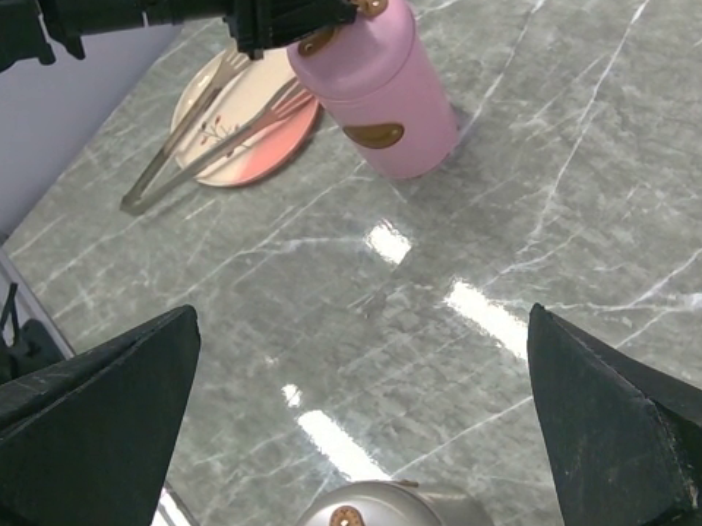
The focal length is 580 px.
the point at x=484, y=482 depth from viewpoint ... 46.5 centimetres
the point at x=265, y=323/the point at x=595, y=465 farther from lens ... The point at x=265, y=323
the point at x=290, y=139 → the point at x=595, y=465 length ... 59.4 centimetres
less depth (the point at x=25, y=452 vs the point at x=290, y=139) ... The point at x=25, y=452
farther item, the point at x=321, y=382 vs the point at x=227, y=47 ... The point at x=227, y=47
